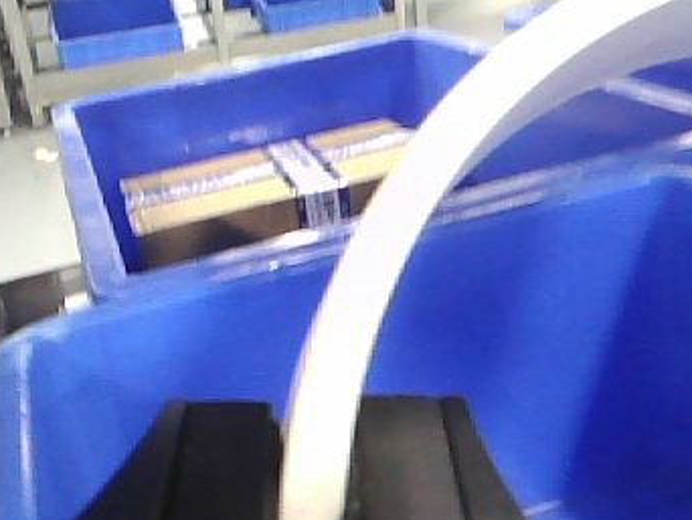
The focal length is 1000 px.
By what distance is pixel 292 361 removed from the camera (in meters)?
0.44

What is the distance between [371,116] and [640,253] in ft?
1.49

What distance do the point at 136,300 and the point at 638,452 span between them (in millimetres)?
261

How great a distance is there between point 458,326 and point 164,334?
138 mm

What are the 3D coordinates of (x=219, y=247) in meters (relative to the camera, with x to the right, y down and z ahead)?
(-0.095, -0.009, 0.752)

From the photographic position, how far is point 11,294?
0.85m

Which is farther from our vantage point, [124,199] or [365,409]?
[124,199]

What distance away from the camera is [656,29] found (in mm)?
118

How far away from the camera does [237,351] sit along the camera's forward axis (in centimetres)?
43.0

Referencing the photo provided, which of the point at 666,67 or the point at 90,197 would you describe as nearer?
the point at 90,197

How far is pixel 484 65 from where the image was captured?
0.11 metres

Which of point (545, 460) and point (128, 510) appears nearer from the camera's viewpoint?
point (128, 510)

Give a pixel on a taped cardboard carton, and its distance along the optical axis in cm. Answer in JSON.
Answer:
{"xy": [257, 175], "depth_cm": 81.1}

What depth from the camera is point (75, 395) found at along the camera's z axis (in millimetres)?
402

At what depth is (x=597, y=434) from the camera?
0.51 meters

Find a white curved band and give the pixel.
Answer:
(622,15)

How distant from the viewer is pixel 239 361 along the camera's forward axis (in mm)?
432

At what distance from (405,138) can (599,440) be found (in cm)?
39.7

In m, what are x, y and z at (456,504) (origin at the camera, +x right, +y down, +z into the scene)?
(0.010, 0.022, 0.092)
